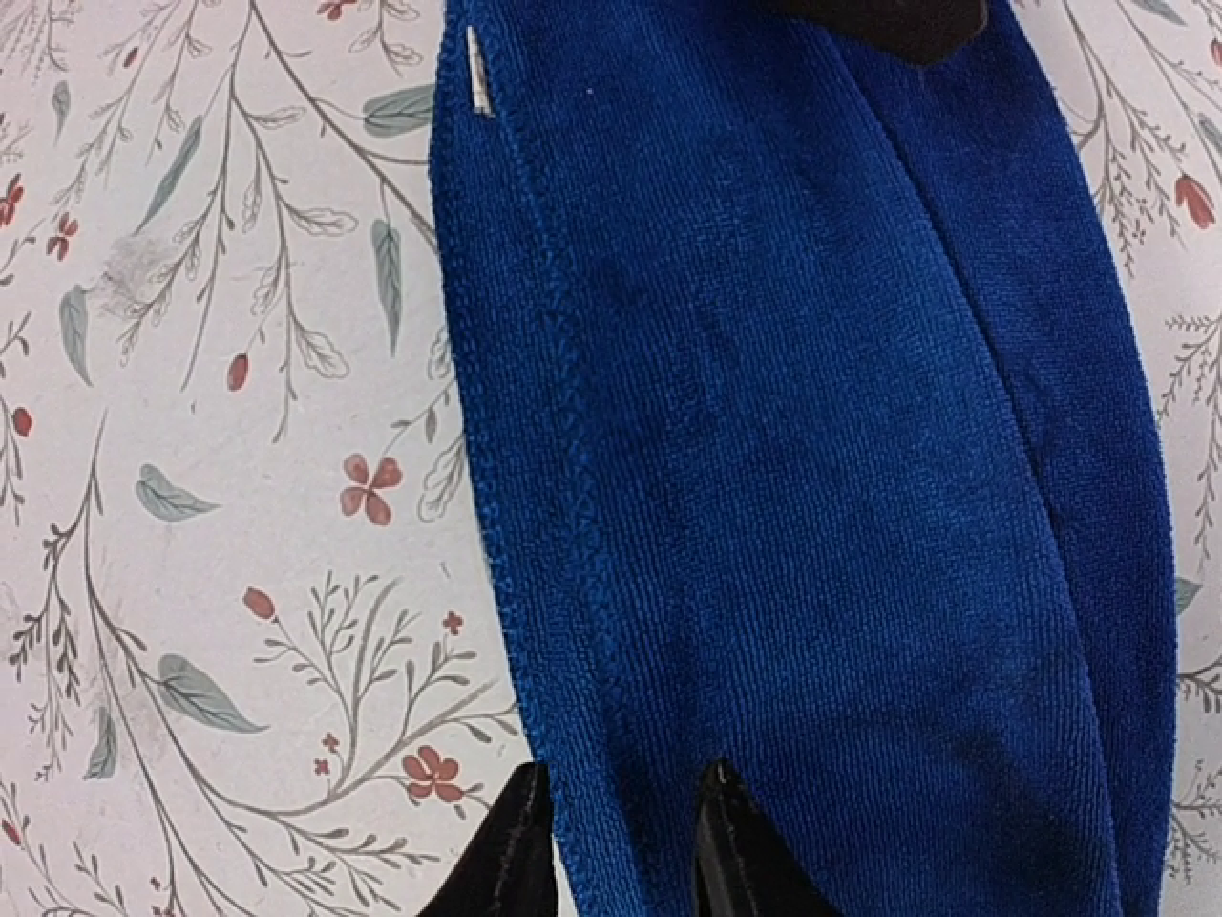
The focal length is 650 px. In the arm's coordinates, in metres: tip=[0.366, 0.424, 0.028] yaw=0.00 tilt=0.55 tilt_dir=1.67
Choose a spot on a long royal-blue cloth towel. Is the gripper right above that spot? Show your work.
Long royal-blue cloth towel: at (808, 449)
Where the gripper would land: (628, 755)
Gap right in the picture ≈ 0.033 m
Gap up in the picture ≈ 0.054 m
Picture right, in the arm's axes = (cos(yaw), sin(yaw)) = (cos(0.00), sin(0.00)) = (1.000, 0.000)
Picture up, in the arm's axes = (-sin(yaw), cos(yaw)) = (0.000, 1.000)
Move = gap right × picture right + gap up × picture up = 0.033 × (1.000, 0.000) + 0.054 × (0.000, 1.000) = (0.033, 0.054) m
Goal = tip + move = (0.366, 0.424) + (0.033, 0.054) = (0.399, 0.478) m
Length of the move = √(0.033² + 0.054²) = 0.063 m
Lined up (within 0.02 m)? 0.063 ≥ 0.02, so no
